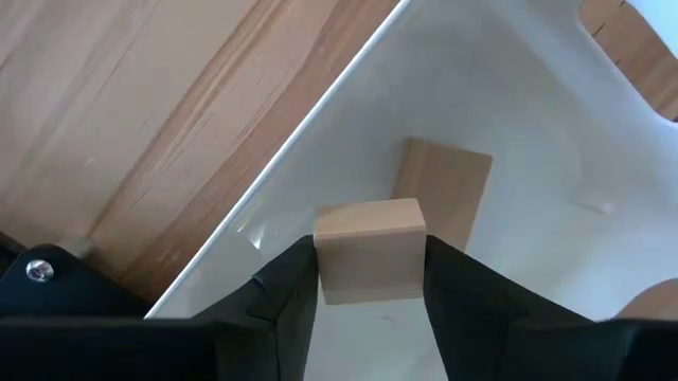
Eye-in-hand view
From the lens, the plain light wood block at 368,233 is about 3.7 inches away.
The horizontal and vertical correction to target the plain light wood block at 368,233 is 0.1 inches to the left and 0.5 inches up.
